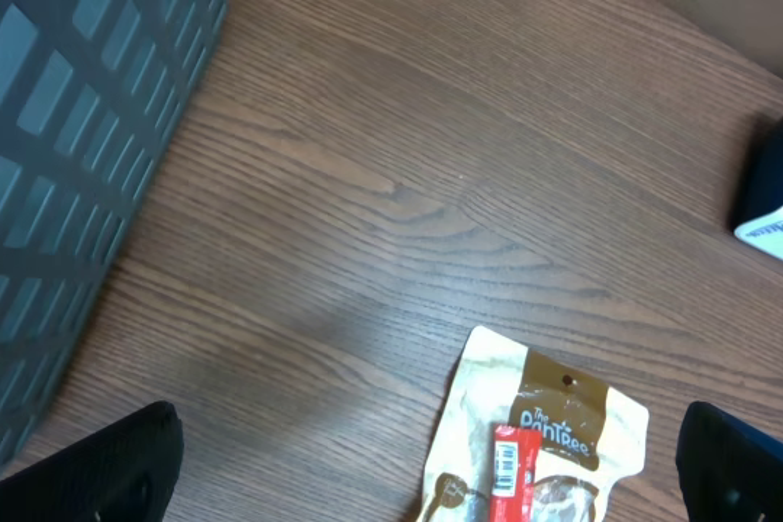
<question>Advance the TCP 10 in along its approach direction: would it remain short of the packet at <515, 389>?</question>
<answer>no</answer>
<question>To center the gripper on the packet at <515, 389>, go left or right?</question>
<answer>right</answer>
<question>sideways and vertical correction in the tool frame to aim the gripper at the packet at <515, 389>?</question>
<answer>right: 2.5 in, then down: 5.9 in</answer>
